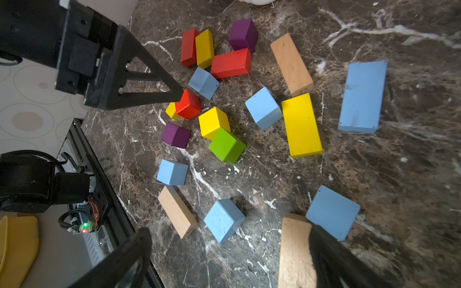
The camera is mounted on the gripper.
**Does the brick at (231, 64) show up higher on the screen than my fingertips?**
yes

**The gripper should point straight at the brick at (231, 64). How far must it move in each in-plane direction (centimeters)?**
right 0.1 cm, up 7.8 cm

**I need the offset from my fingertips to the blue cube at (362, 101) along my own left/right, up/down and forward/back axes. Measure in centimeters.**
right 12.1 cm, up 5.3 cm, forward 8.7 cm

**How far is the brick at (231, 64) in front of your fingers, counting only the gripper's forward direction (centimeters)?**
~19.6 cm

